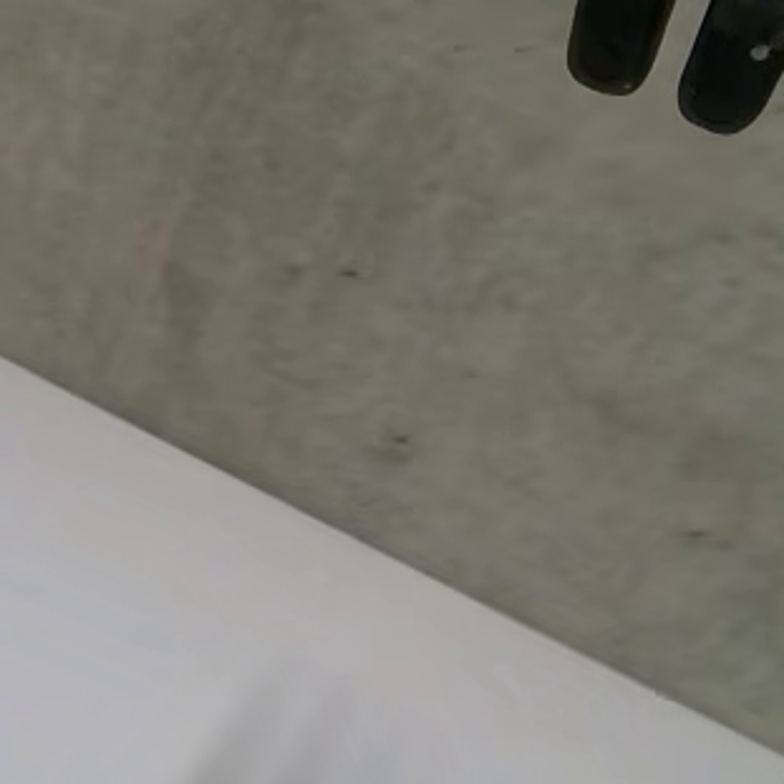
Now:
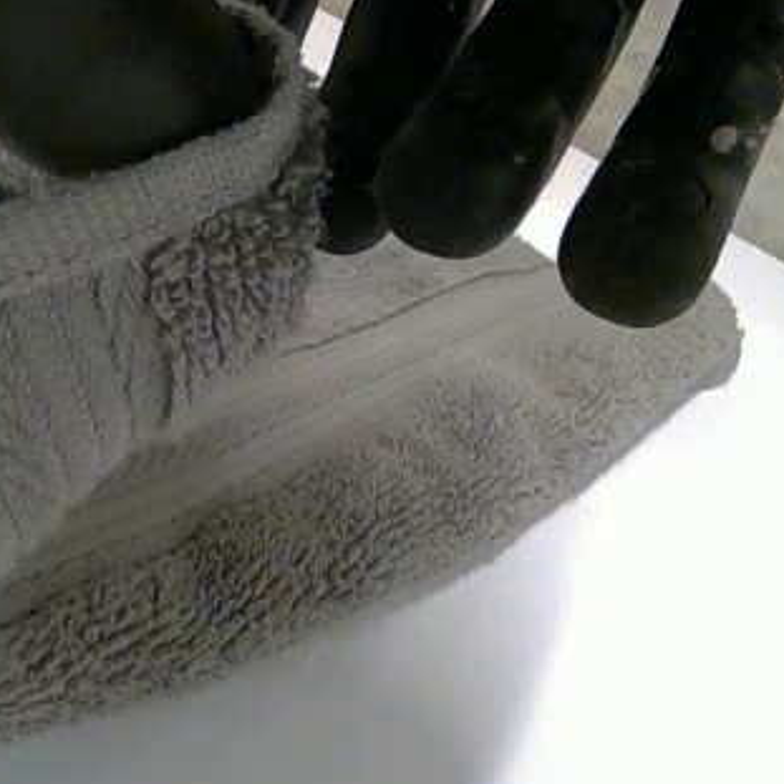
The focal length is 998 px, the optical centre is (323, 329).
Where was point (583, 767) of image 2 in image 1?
out of view
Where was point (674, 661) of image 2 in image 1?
out of view
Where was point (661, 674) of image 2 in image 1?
out of view
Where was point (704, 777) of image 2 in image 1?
out of view
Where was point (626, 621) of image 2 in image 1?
out of view
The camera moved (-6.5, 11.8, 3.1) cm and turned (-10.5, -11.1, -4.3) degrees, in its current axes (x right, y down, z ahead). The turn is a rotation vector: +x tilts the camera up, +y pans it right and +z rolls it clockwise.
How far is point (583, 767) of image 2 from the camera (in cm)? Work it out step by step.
Same point in image 1: out of view, so can't triangulate
Depth by eye ≈ 19.1 cm
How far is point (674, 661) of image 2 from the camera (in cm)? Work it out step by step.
Same point in image 1: out of view, so can't triangulate
Depth by eye ≈ 22.4 cm
